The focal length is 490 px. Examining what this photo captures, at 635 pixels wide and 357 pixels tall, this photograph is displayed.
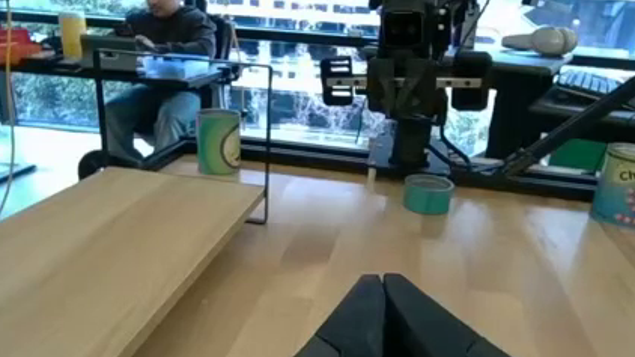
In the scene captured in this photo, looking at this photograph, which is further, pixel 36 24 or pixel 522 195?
pixel 36 24

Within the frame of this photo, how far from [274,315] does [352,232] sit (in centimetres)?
18.4

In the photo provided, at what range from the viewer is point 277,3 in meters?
2.830

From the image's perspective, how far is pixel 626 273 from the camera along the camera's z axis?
1.668 ft

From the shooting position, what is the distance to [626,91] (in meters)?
0.658

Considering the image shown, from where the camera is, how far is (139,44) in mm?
2098

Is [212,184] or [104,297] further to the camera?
[212,184]

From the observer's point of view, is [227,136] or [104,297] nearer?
[104,297]

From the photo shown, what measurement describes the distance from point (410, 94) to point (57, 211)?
1.206ft

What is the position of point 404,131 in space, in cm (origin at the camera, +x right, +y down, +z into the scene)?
(13.0, -6.9, 73.4)

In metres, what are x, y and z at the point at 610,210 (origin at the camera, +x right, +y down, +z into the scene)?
(0.389, 0.042, 0.629)

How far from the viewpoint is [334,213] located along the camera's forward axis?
24.29 inches

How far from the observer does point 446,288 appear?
457 millimetres

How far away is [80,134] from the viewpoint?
12.821 feet

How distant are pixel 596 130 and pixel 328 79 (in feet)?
2.455

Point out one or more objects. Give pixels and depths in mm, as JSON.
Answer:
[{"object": "shelf board", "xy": [74, 265], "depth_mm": 376}, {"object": "person", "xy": [170, 39], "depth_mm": 2384}]

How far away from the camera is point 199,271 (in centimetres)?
39.3

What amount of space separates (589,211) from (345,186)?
1.142 feet
